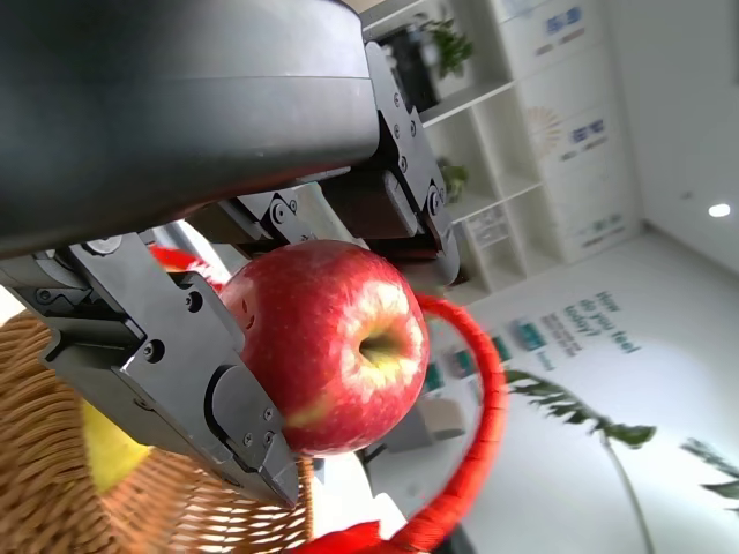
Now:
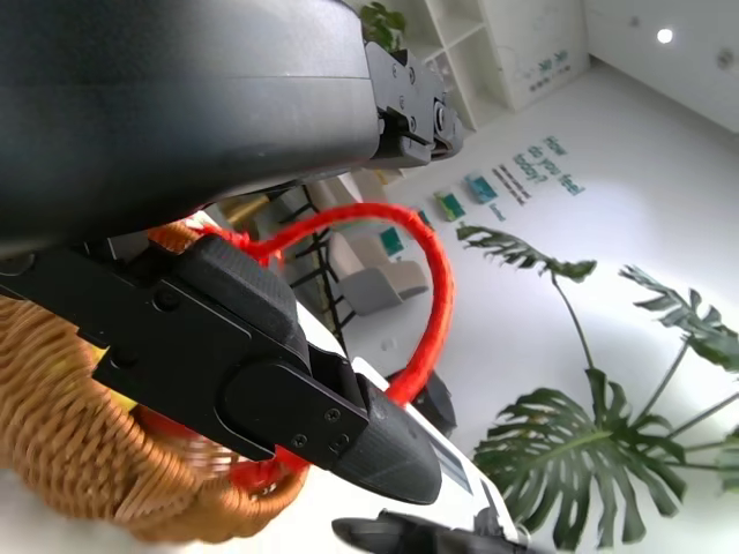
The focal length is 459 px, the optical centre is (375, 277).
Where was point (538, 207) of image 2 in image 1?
[589, 361]
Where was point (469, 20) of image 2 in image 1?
[527, 179]
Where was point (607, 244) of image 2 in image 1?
[667, 409]
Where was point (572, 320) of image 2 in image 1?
[625, 493]
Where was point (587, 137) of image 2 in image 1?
[642, 297]
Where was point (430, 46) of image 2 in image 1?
[488, 198]
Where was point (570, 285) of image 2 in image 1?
[625, 451]
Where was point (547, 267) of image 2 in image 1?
[599, 426]
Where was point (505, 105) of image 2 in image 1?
[558, 258]
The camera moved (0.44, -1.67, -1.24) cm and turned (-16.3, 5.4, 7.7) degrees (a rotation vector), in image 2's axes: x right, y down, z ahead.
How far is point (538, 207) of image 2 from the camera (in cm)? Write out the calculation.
Match in image 1: (589, 361)
Lens distortion: small
Corrected for the turn = (589, 361) rotated by (16.3, -5.4, -7.7) degrees = (538, 204)
Parallax in y = 204 - 207 = -3 px, too small to triangulate
Estimated depth: about 321.0 cm
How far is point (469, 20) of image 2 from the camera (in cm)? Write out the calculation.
Match in image 1: (527, 179)
Lens distortion: small
Corrected for the turn = (527, 179) rotated by (16.3, -5.4, -7.7) degrees = (470, 15)
Parallax in y = 15 - 20 = -5 px, too small to triangulate
Estimated depth: about 346.5 cm
